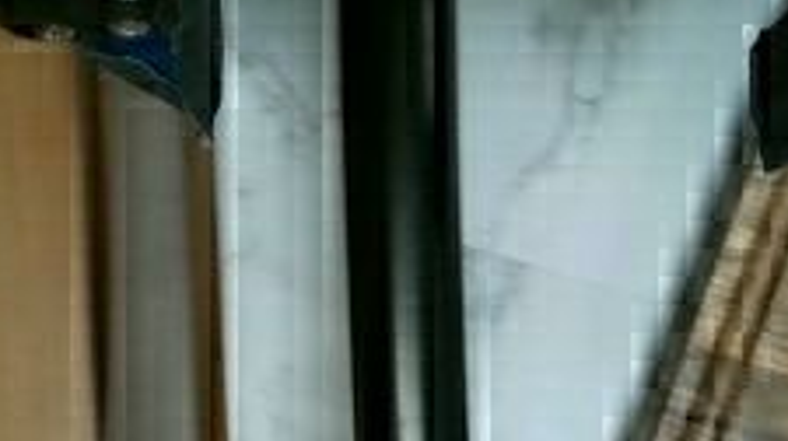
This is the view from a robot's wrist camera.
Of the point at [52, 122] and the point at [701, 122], the point at [701, 122] is lower.
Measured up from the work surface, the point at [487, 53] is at 0 mm.
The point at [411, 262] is 79 mm above the work surface.
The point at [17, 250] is 127 mm above the work surface.
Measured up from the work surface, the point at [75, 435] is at 127 mm.
